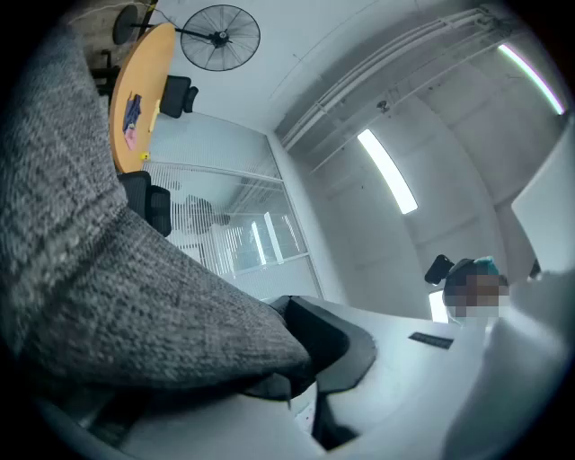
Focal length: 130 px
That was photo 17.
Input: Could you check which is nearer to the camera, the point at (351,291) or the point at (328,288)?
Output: the point at (328,288)
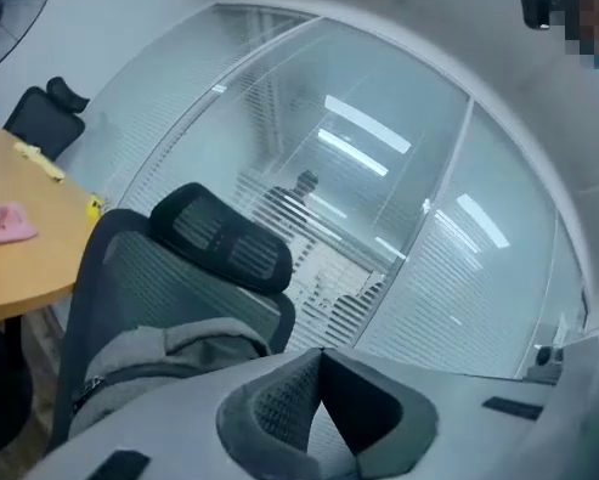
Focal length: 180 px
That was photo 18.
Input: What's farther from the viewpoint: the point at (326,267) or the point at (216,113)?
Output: the point at (216,113)
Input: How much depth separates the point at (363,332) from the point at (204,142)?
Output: about 0.12 m
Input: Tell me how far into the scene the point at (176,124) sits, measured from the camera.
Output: about 0.66 m
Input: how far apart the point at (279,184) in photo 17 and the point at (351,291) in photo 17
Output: about 2.01 m
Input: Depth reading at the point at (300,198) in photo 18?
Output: about 0.62 m
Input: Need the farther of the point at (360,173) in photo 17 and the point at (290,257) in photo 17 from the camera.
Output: the point at (360,173) in photo 17
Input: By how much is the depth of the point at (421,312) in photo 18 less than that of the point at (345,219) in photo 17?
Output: 1.97 m
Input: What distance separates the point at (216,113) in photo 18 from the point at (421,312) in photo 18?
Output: about 1.14 m
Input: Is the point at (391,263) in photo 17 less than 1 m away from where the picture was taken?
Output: no
